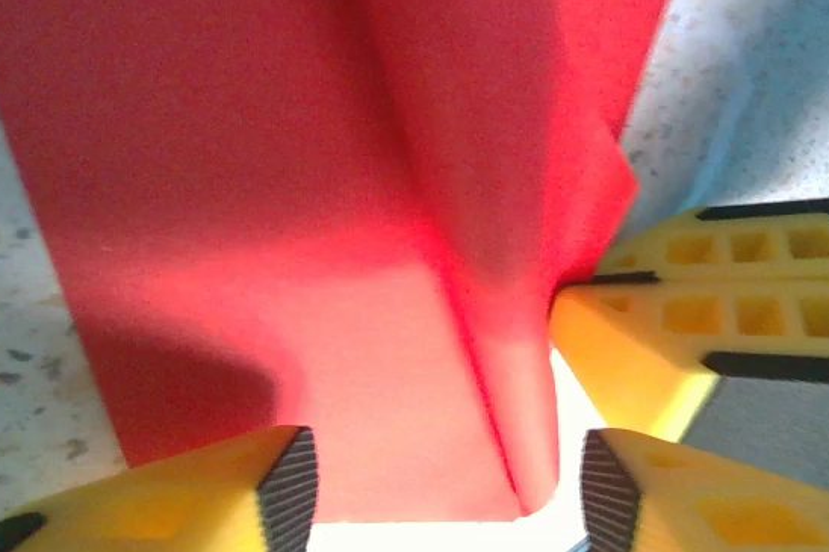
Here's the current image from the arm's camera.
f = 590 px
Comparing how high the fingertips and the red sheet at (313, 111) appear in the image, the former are lower.
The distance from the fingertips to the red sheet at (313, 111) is 5.7 centimetres.
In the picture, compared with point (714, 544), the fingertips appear higher.
